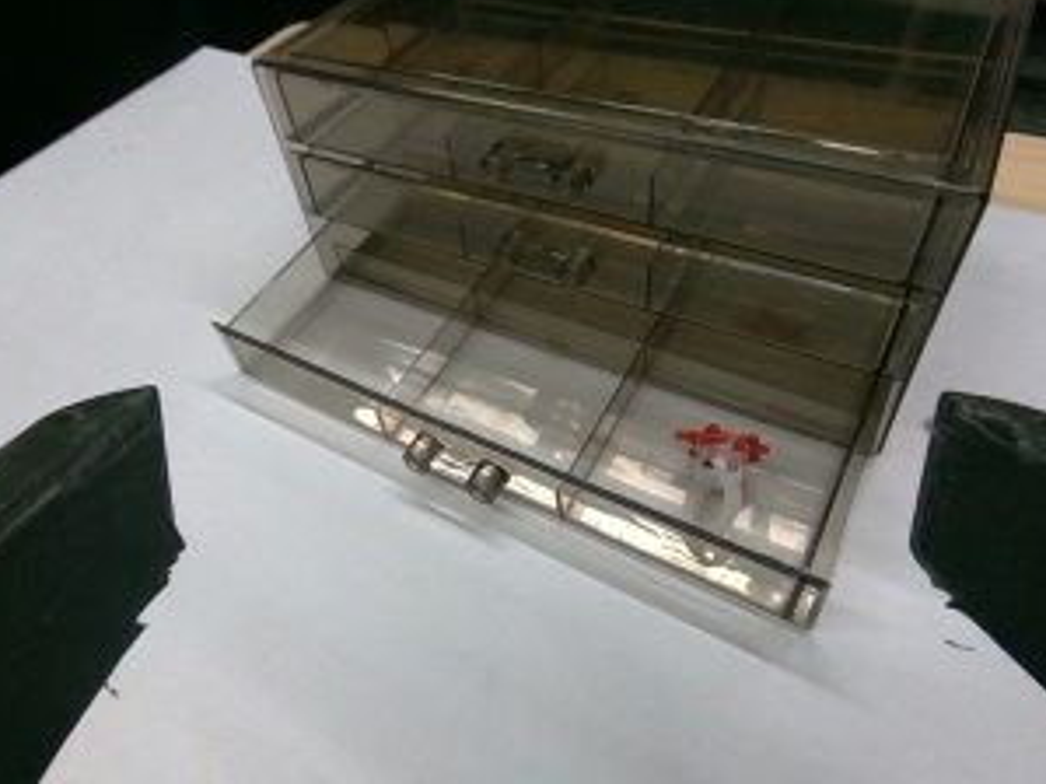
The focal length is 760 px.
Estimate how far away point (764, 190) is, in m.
0.203
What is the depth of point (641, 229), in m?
0.232
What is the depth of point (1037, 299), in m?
0.281
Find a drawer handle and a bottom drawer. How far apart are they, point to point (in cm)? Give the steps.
Drawer handle: at (512, 162), depth: about 24.0 cm
Bottom drawer: at (613, 418), depth: about 26.9 cm
Offset across the image: about 9.1 cm
Depth offset = 26.9 - 24.0 = 2.9 cm
Total distance = sqrt(offset across the image^2 + depth offset^2) = sqrt(9.1^2 + 2.9^2) = 9.6 cm
